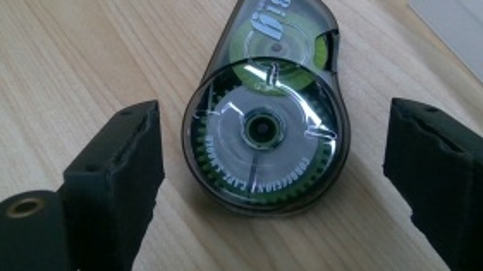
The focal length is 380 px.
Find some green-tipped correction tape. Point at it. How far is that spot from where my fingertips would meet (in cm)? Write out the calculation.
Where the fingertips would meet: pixel (273, 119), depth ≈ 11.2 cm
Green-tipped correction tape: pixel (265, 136), depth ≈ 10.8 cm
Forward = object depth - fingertip depth = 10.8 - 11.2 = -0.4 cm
Right of the fingertips ≈ -0.2 cm
Down from the fingertips ≈ 0.5 cm
Distance = sqrt(forward^2 + right^2 + down^2) = sqrt((-0.4)^2 + (-0.2)^2 + 0.5^2) = 0.7 cm
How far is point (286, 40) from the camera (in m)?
0.12
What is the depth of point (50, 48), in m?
0.14
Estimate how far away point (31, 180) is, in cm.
12.3
